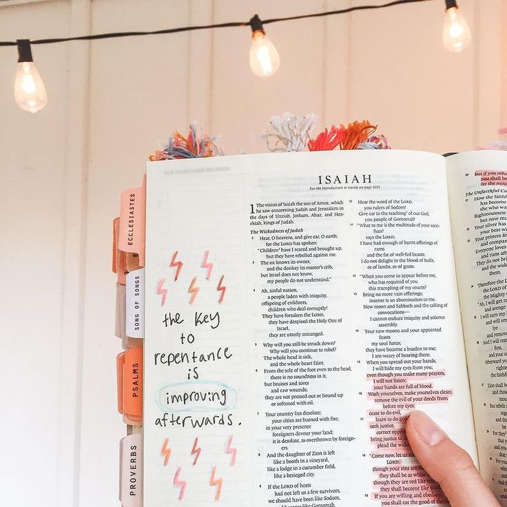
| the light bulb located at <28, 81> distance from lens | 41 in |
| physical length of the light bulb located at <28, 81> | 4 in |
